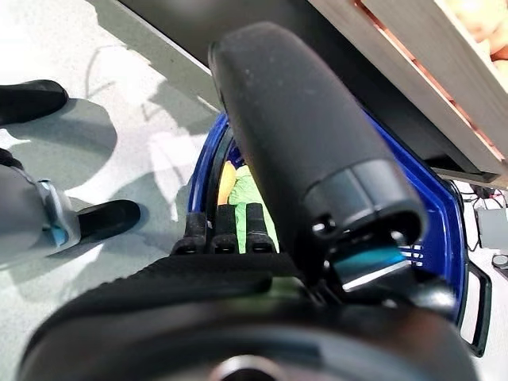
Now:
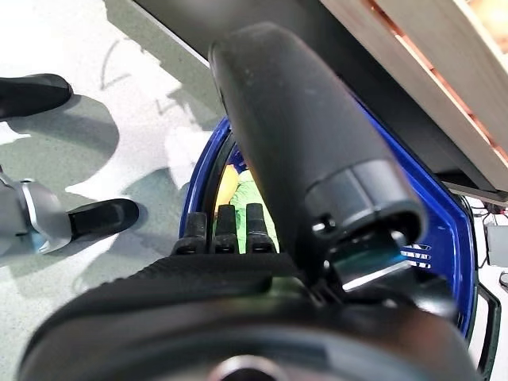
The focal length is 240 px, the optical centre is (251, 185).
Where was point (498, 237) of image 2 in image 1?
[488, 220]
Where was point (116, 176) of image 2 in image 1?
[115, 178]
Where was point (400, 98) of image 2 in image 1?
[386, 89]
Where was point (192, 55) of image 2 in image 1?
[184, 56]
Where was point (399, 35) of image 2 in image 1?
[381, 28]
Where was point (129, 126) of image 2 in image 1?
[126, 128]
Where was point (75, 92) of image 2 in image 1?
[70, 96]
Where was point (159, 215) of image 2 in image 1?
[160, 215]
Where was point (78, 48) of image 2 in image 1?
[72, 54]
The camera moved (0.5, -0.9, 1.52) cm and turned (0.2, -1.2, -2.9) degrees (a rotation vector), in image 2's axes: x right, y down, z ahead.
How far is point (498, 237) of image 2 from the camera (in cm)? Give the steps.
Same point in image 1: (488, 220)
Lens distortion: small
Corrected for the turn = (488, 220) rotated by (-0.2, 1.2, 2.9) degrees = (496, 234)
Parallax in y = 234 - 237 = -3 px, too small to triangulate
Depth ~ 82.4 cm
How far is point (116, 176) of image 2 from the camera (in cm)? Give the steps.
Same point in image 1: (115, 178)
Lens distortion: small
Corrected for the turn = (115, 178) rotated by (-0.2, 1.2, 2.9) degrees = (122, 172)
Parallax in x = 122 - 116 = 6 px, too small to triangulate
Depth ~ 48.2 cm
